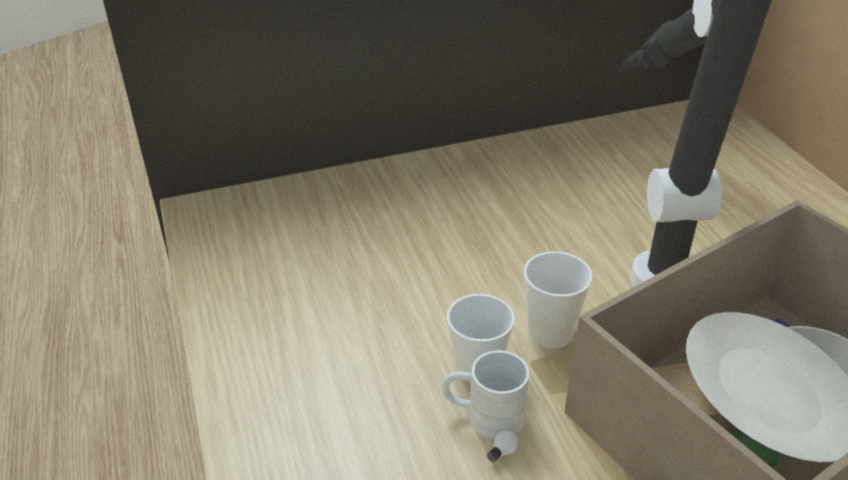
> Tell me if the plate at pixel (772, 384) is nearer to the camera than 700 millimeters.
no
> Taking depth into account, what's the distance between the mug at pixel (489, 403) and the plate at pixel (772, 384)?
342 millimeters
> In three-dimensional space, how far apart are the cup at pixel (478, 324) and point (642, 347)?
217 millimeters
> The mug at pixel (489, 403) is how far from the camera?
1010 millimeters
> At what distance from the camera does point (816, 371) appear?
1046 millimeters
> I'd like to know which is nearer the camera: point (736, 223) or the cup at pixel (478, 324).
the cup at pixel (478, 324)
